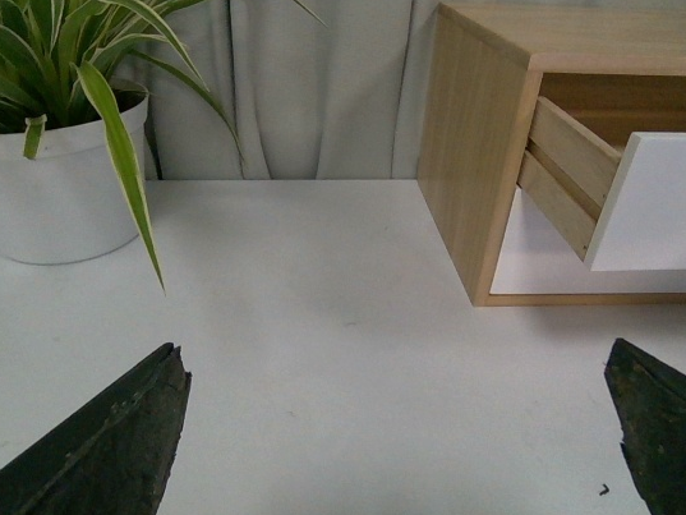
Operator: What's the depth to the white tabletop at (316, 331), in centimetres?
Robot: About 40.9 cm.
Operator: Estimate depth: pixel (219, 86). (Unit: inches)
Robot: Somewhere near 22.3 in.
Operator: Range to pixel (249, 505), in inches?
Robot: That's 11.0 in.
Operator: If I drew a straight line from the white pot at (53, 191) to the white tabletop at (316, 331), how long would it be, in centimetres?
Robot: About 24.7 cm, straight-line.
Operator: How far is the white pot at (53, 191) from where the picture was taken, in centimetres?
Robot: I'd say 41.9 cm.
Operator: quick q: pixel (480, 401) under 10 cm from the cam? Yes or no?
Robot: no
